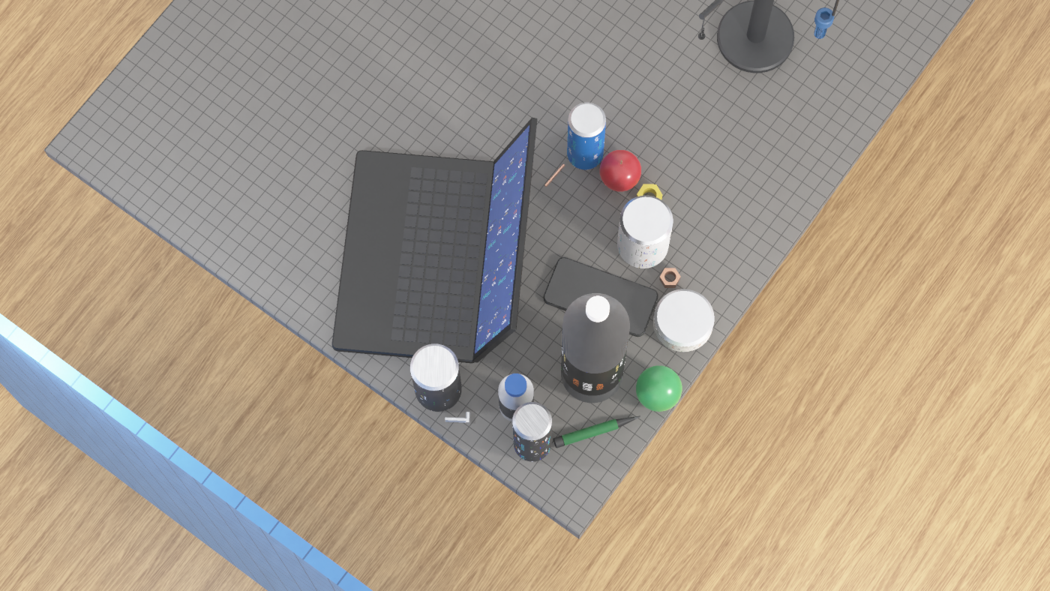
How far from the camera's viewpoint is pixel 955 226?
366.6 centimetres

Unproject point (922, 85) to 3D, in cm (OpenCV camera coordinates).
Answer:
(72.5, -38.2, 374.9)

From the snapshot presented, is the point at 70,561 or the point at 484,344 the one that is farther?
the point at 70,561

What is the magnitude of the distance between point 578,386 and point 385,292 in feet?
1.049

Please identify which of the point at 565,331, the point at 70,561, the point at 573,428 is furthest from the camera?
the point at 70,561

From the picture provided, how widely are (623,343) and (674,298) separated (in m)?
0.248

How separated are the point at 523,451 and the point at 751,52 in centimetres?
70.0

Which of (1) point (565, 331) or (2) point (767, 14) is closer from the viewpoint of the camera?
(1) point (565, 331)

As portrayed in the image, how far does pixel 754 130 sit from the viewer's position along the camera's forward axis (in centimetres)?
301.9

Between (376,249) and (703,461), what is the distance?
0.857 meters

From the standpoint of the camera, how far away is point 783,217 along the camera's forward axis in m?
2.978

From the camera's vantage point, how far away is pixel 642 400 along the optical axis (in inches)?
112.36

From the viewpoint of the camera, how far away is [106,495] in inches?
138.89

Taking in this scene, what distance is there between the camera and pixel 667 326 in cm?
289.2

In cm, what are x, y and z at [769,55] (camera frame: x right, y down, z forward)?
(36.2, -35.5, 304.1)

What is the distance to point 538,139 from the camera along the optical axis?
301.7 centimetres

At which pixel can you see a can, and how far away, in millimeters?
(683, 320), 2895 millimeters

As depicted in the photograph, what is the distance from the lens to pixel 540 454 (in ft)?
9.304
